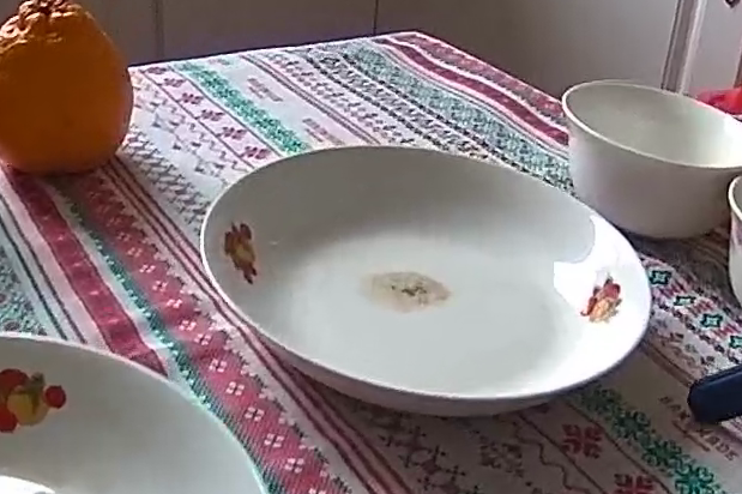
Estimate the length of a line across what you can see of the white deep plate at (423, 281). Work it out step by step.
Actual size ≈ 17.5 cm
Opposite edges: (202, 240), (646, 321)
Size in pixels = √((646 - 202)² + (321 - 240)²) = 451 px
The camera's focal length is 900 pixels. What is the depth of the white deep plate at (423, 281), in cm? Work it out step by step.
Depth = focal length × actual size / size in pixels = 900 × 17.5 / 451 = 34.9 cm
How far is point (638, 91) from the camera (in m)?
0.458
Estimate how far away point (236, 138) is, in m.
0.500
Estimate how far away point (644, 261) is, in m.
0.403
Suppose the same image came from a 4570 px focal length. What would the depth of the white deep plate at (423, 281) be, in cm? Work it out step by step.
Depth = focal length × actual size / size in pixels = 4570 × 17.5 / 451 = 177.3 cm
